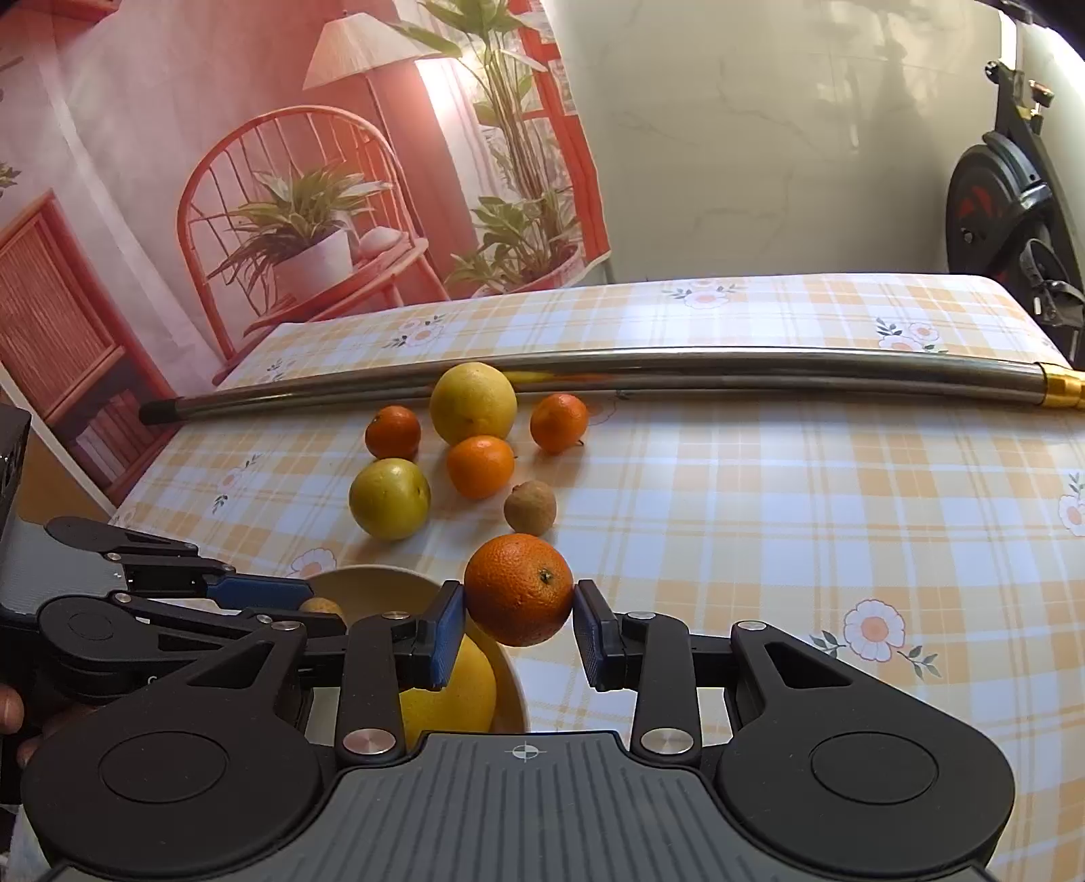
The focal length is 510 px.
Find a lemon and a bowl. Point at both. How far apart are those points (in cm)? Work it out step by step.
Lemon: pixel (472, 399), depth ≈ 29.8 cm
Bowl: pixel (367, 589), depth ≈ 24.9 cm
Gap across the image ≈ 11.5 cm
Depth gap = 29.8 - 24.9 = 4.9 cm
Straight-line distance = √(gap across the image² + depth gap²) = √(11.5² + 4.9²) = 12.5 cm
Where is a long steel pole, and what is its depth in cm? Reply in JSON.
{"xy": [729, 368], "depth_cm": 28.9}
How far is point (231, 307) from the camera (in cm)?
68.9
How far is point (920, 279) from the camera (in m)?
0.338
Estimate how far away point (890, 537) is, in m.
0.200
